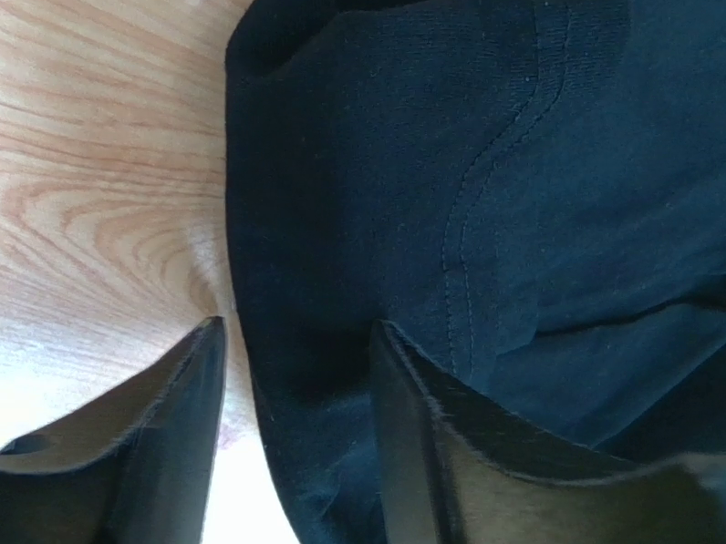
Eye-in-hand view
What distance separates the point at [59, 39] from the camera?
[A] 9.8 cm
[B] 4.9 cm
A

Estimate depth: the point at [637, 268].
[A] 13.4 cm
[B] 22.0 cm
B

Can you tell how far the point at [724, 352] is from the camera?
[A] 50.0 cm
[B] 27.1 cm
B

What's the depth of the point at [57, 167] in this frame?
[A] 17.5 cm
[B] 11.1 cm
B

